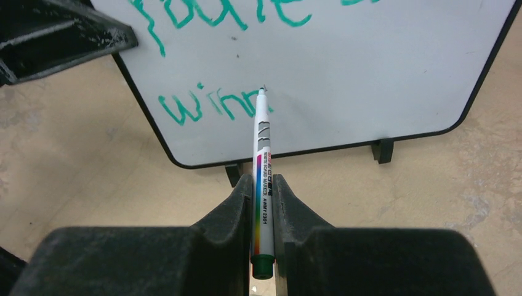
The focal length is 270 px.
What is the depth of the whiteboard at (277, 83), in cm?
22.8
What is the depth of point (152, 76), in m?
0.21
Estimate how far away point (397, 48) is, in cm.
20.3
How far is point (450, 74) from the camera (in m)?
0.22
